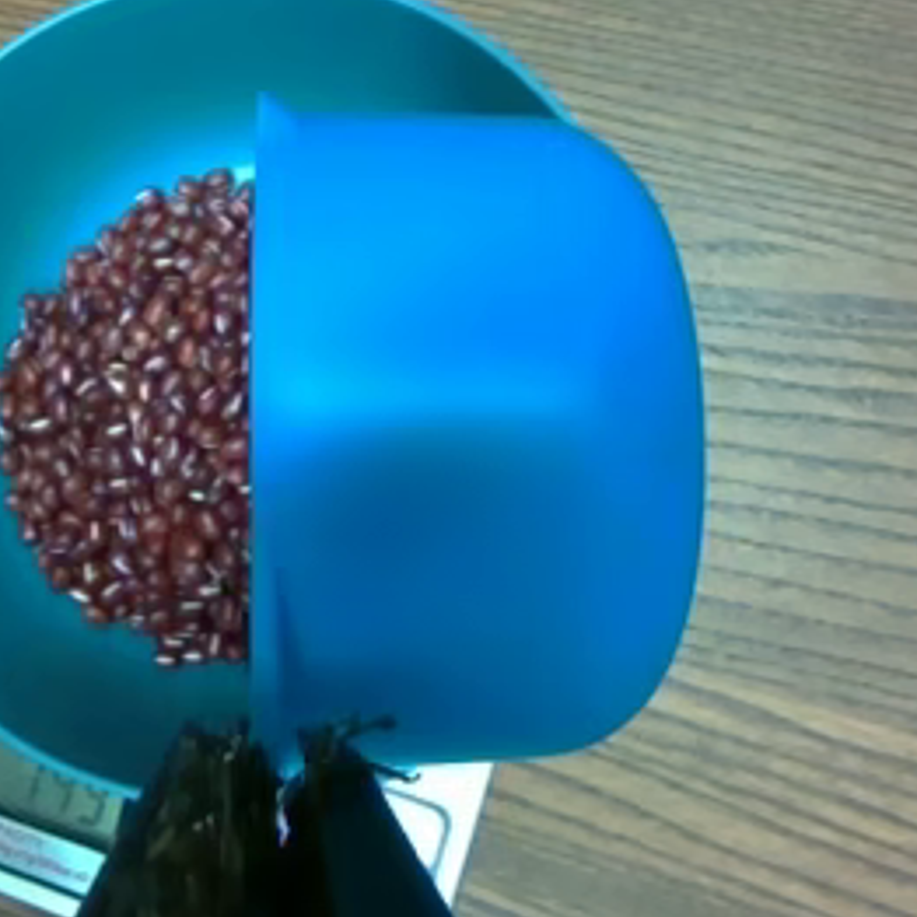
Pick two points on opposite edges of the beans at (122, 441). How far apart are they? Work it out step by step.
Actual size ~ 10.0 cm
Edge pixels: (121, 620), (125, 214)
Size in pixels = sqrt((125 - 121)**2 + (620 - 214)**2) = 406 px
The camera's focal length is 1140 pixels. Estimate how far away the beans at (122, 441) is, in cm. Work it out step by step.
Depth = focal length * actual size / size in pixels = 1140 * 10.0 / 406 = 28.1 cm
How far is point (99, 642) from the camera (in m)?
0.266
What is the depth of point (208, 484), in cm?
26.0
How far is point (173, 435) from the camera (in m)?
0.262
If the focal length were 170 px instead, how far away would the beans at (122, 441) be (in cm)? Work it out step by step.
Depth = focal length * actual size / size in pixels = 170 * 10.0 / 406 = 4.2 cm
